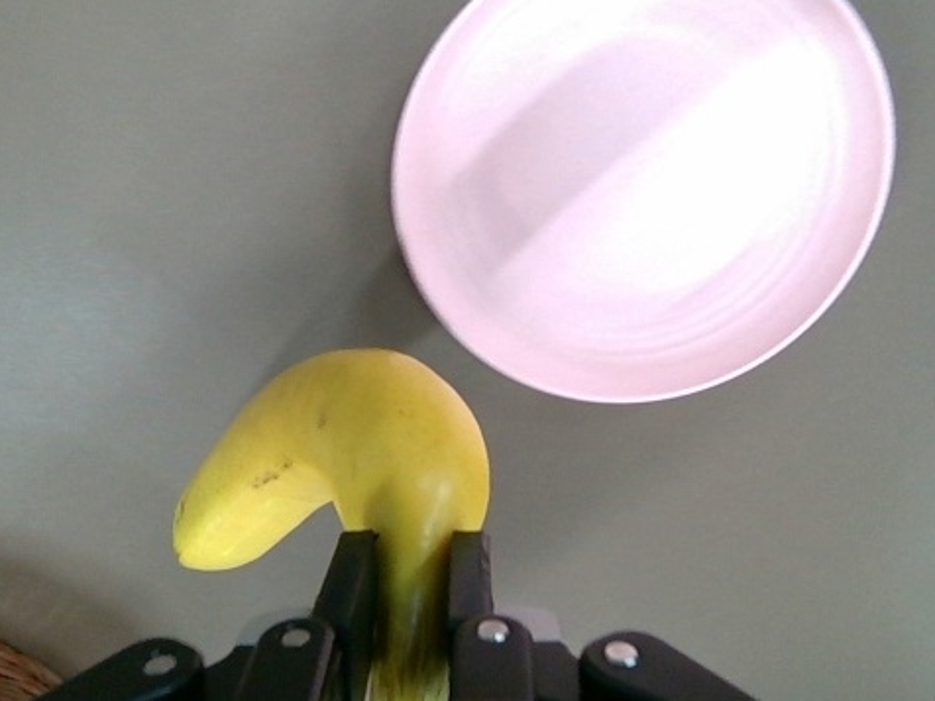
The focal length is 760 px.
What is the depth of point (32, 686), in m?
0.436
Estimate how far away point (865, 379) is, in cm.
36.8
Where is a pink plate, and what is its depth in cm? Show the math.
Location: (643, 163)
Endpoints: (417, 282), (868, 39)
Size in pixels = √((868 - 417)² + (282 - 39)²) = 512 px
Real size ≈ 19.8 cm
Distance = focal length × real size / size in pixels = 760 × 19.8 / 512 = 29.4 cm
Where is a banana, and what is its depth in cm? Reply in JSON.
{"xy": [364, 431], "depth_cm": 16.2}
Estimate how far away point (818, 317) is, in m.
0.355
